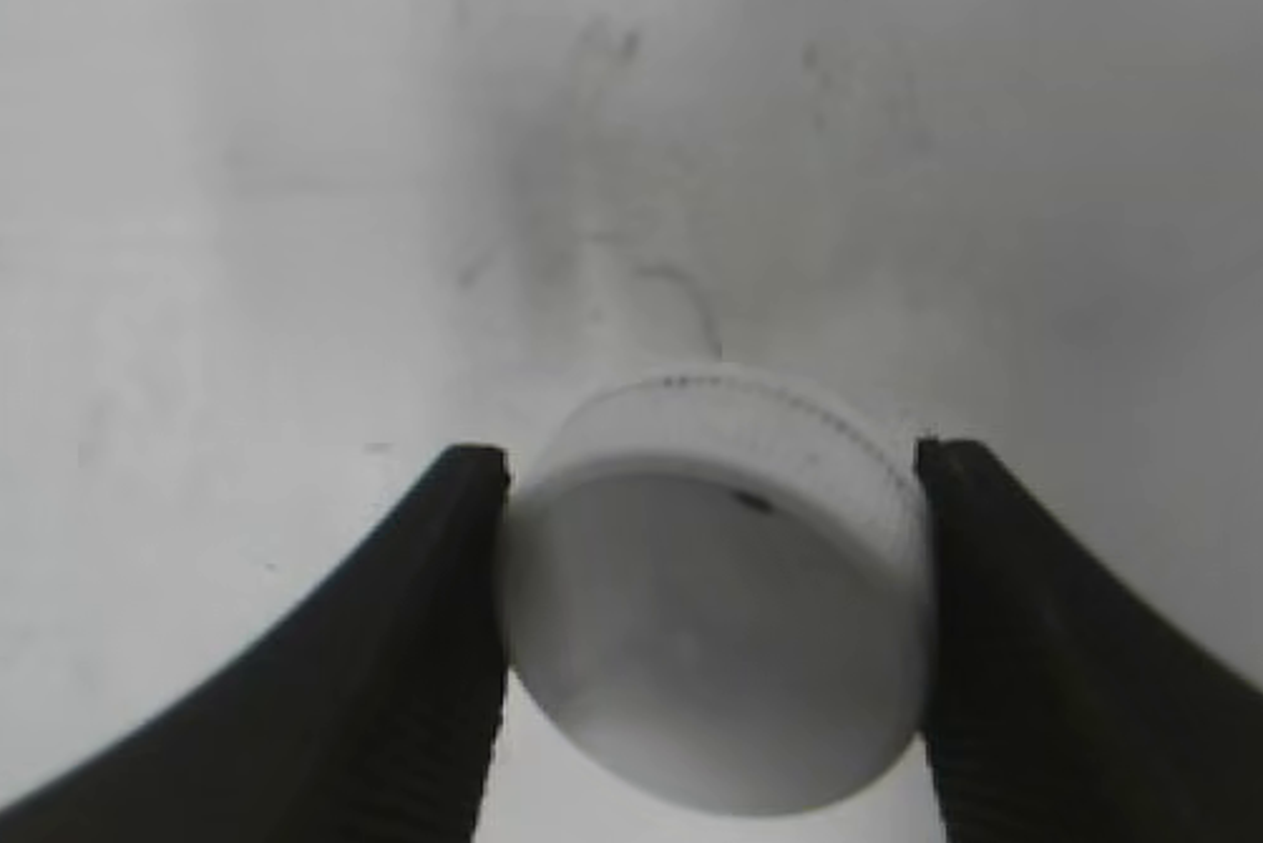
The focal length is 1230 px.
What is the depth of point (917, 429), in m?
0.139
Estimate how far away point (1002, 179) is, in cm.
13.1
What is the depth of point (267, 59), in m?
0.135
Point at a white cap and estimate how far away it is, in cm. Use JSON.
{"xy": [718, 580], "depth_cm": 9.8}
